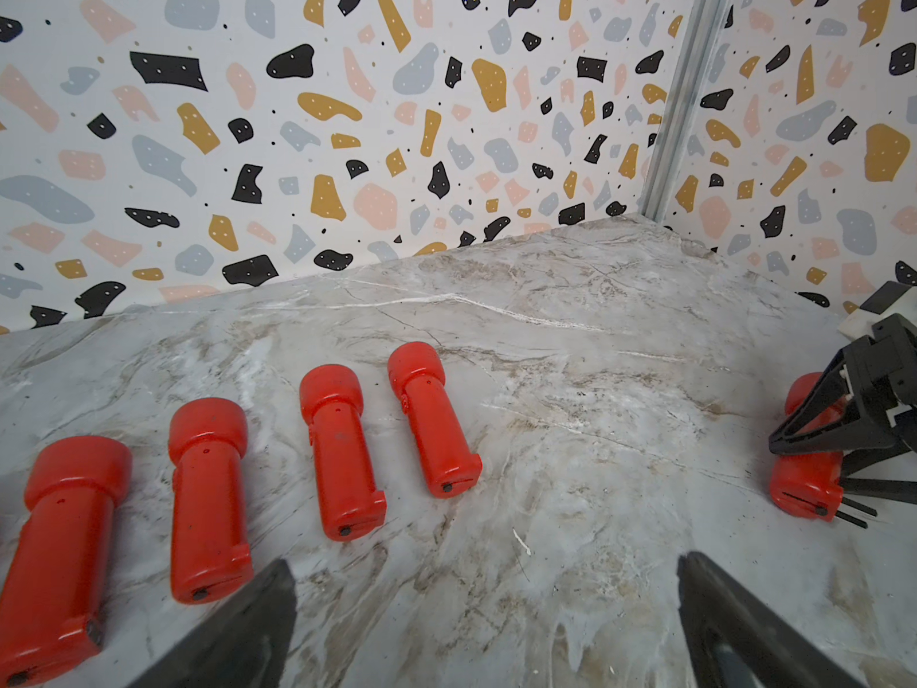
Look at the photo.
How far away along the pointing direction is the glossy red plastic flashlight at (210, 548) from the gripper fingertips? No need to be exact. 8 centimeters.
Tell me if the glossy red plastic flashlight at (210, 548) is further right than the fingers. No.
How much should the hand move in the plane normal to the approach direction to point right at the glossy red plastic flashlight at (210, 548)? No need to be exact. Left: 15 centimeters, down: 9 centimeters.
